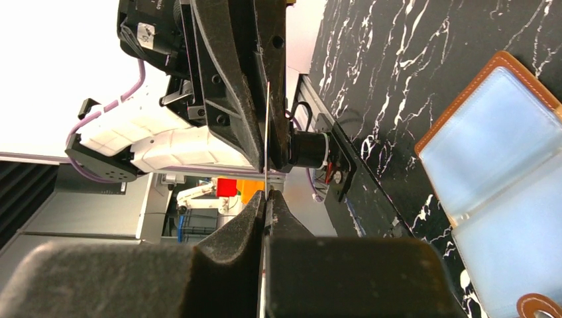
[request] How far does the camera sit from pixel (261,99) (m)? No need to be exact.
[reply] 0.17m.
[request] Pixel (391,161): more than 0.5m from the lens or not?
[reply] No.
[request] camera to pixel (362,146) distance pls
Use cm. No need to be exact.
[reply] 39cm.
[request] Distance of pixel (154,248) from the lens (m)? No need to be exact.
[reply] 0.03m.
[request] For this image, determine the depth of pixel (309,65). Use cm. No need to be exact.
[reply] 73cm.
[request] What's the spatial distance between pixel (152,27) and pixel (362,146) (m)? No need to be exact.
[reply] 0.28m.
